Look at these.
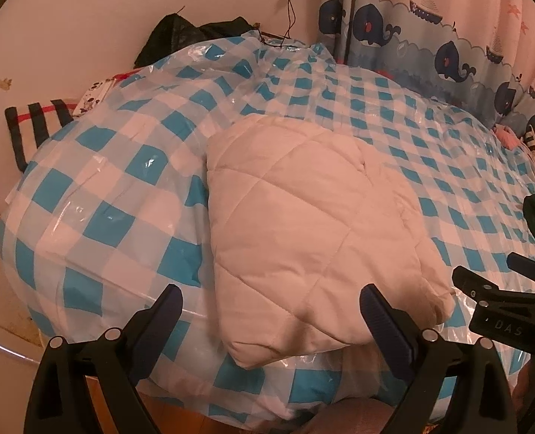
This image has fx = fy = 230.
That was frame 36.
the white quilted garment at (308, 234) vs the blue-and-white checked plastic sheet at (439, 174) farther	The blue-and-white checked plastic sheet
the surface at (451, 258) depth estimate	0.311 metres
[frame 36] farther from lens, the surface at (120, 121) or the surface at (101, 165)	The surface at (120, 121)
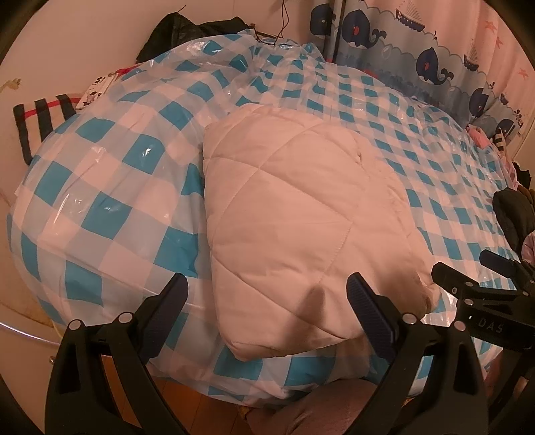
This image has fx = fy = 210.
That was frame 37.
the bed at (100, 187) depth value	0.200 metres
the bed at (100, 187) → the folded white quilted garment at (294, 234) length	0.246 metres
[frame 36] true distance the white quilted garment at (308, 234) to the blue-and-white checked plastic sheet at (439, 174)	0.571 metres
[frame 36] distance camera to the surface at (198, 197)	0.324 metres
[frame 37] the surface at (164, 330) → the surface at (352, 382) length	0.230 metres
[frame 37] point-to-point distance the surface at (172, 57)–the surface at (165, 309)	0.600 metres
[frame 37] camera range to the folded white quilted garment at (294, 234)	0.151 metres
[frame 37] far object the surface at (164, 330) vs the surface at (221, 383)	The surface at (221, 383)
